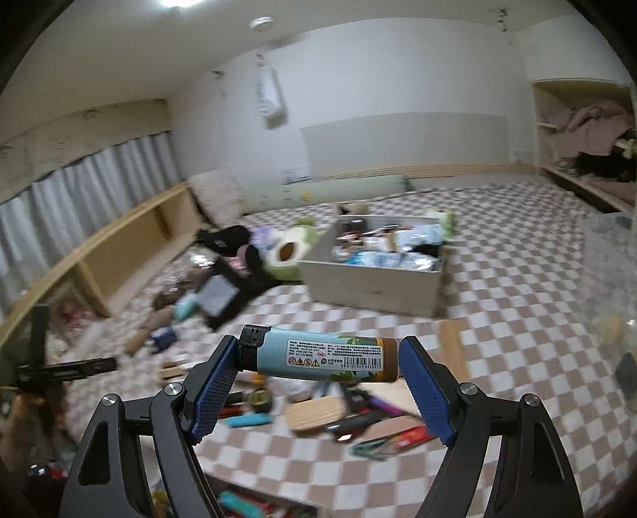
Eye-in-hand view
What's the camera depth reading for the white box @ <372, 279> in centimetres? Digits only. 48.9
For this image, determine the depth of the light blue lighter @ <323, 357>. Give it in centimetres. Digits only. 11.2
Okay, the surface at <427, 246> versus the surface at <315, 455>: which one's closer to the camera? surface at <315, 455>
Depth reading at the surface at <419, 328> in centimetres? Digits only. 45.6
Which of the surface at <408, 262> and the surface at <207, 210> is the camera farther from? surface at <207, 210>
